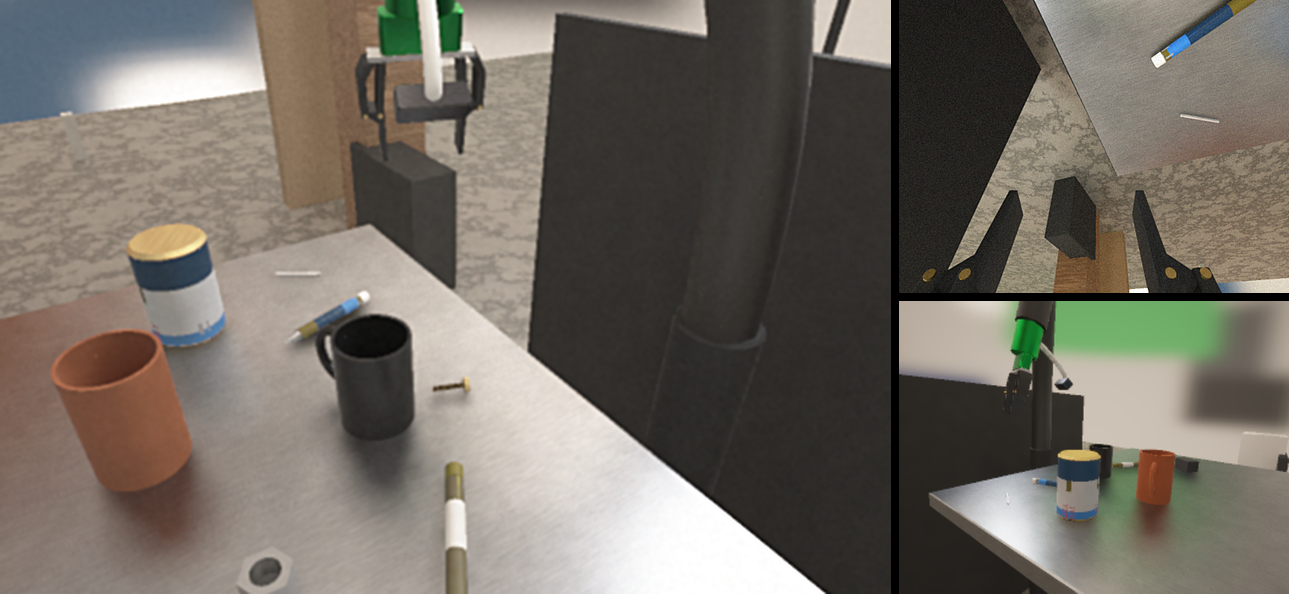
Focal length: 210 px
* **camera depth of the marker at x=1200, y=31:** 8.0 inches
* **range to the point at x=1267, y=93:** 10.3 inches
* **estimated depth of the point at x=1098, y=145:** 53.0 inches
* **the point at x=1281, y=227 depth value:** 81.7 inches
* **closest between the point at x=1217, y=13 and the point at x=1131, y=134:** the point at x=1217, y=13
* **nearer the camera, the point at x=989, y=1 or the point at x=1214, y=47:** the point at x=1214, y=47
